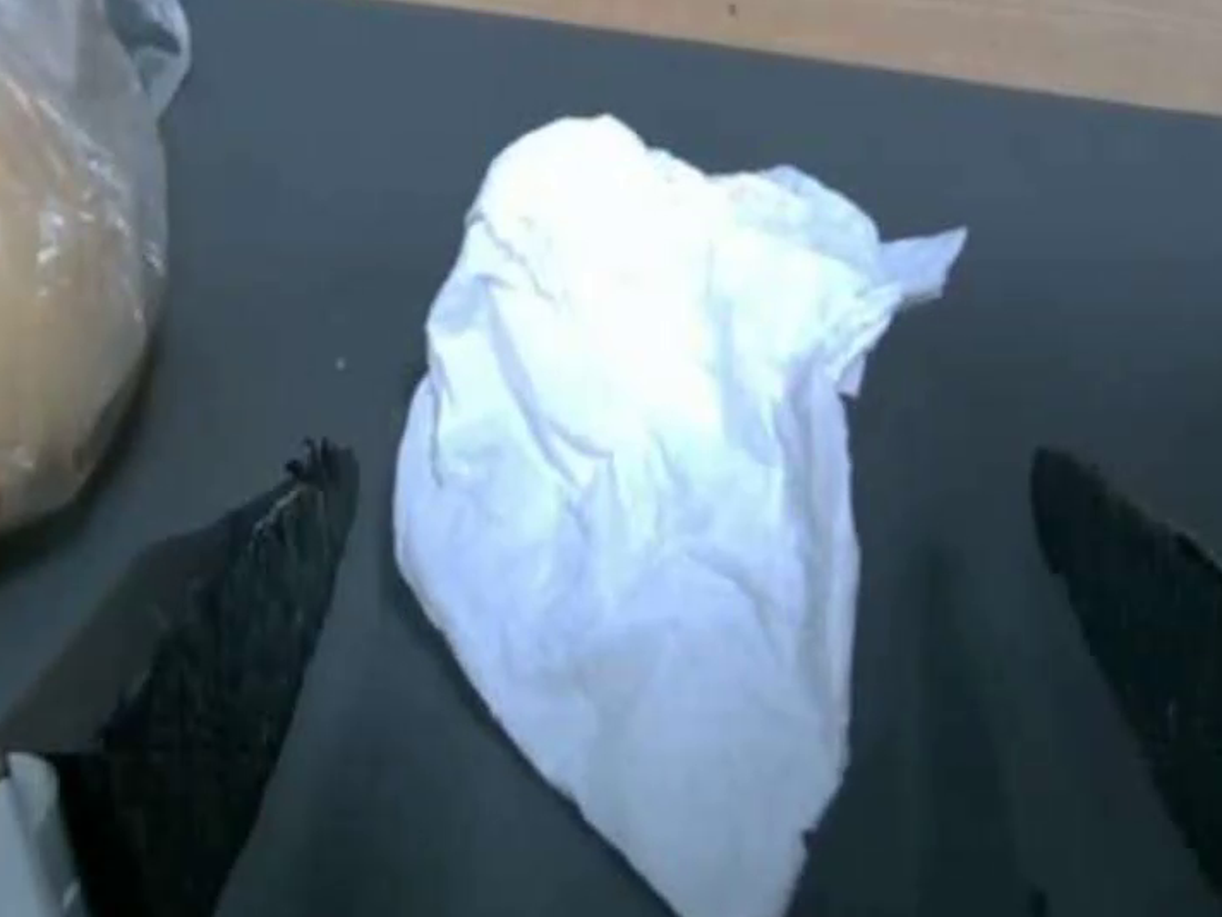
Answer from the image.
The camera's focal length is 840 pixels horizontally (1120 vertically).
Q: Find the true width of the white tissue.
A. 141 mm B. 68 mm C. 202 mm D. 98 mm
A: B.
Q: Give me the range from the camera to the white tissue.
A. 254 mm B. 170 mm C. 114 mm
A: C.
